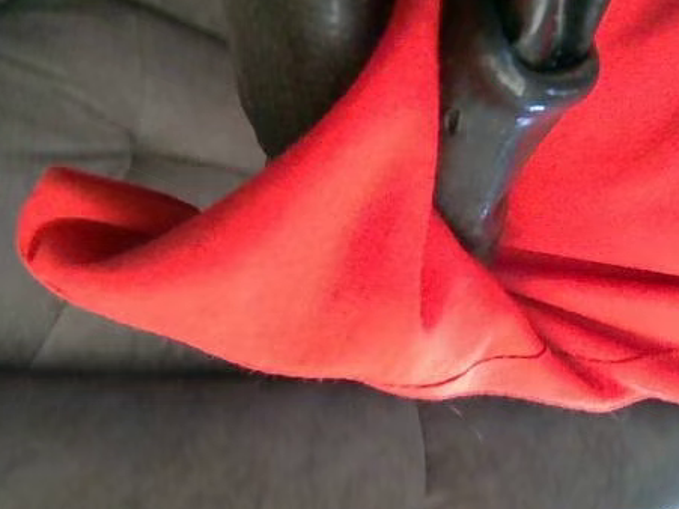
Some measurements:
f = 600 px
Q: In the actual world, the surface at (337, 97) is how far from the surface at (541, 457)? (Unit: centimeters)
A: It's about 80.8 centimeters.
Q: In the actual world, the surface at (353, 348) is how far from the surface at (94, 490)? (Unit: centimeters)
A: It's about 45.7 centimeters.
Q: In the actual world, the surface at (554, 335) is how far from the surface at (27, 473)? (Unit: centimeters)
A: It's about 44.1 centimeters.
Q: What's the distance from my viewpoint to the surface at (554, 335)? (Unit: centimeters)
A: Depth: 10.6 centimeters.
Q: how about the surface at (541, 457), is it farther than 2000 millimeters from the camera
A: No
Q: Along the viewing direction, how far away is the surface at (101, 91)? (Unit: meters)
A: Around 0.525 meters.
